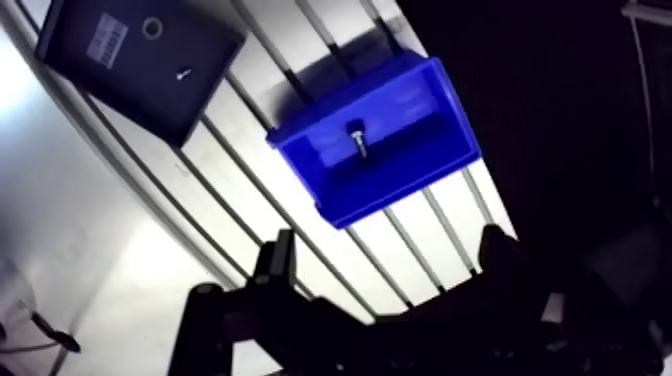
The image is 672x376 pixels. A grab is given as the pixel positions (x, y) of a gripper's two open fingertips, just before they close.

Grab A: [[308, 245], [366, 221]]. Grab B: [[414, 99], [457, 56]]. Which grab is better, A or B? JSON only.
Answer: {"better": "B", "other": "misses"}

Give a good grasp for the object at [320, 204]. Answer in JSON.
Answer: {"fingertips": [[322, 84], [346, 122]]}

